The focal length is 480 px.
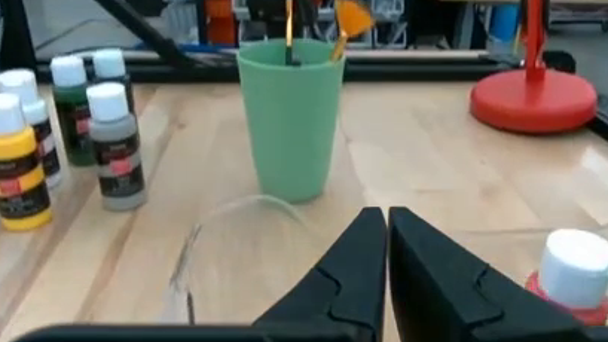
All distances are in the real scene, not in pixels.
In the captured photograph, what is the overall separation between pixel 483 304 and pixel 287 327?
0.04 metres

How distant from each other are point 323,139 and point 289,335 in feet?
1.15

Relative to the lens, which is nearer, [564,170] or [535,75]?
[564,170]

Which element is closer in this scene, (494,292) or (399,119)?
(494,292)

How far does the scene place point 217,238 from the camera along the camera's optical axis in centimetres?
37.0

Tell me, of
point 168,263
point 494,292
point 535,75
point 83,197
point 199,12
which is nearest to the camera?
point 494,292

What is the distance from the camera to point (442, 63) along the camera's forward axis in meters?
0.74

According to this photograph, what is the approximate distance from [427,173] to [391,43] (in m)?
1.90

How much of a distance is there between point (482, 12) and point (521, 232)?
248.5 centimetres

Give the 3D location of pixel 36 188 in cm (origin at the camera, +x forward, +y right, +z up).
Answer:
(37.1, -19.7, -1.2)

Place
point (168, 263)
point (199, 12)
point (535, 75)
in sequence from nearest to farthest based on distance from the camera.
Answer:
point (168, 263)
point (535, 75)
point (199, 12)

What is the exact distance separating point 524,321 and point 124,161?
364 mm

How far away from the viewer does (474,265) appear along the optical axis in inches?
2.94

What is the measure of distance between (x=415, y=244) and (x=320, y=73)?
10.85 inches

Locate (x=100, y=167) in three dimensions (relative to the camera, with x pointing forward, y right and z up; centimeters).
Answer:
(38.2, -15.6, 0.3)

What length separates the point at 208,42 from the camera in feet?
8.92

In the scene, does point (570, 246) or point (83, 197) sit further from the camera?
point (83, 197)

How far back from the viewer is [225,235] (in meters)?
0.37

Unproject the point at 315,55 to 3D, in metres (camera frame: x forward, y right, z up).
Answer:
(0.405, 0.010, 0.098)

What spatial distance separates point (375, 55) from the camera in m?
0.75

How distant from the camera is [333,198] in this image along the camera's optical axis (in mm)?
420

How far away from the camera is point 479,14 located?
252.0cm

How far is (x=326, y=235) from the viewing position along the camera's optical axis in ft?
1.22
